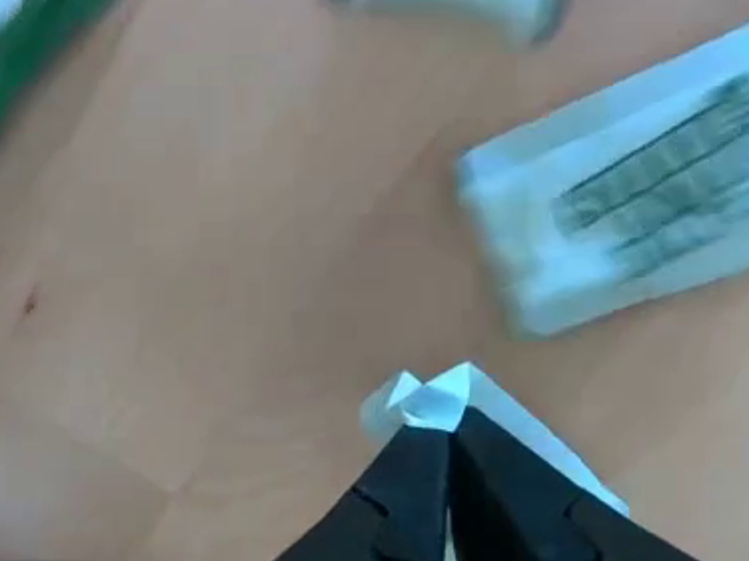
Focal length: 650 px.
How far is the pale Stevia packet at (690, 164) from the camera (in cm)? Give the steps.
Actual size ≈ 3.7 cm
Endpoints: (651, 68), (736, 273)
Size in pixels = √((736 − 651)² + (273 − 68)²) = 222 px
Depth = focal length × actual size ÷ size in pixels = 650 × 3.7 ÷ 222 = 10.8 cm
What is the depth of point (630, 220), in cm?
10.5
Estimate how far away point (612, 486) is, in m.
0.120
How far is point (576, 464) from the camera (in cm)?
11.7
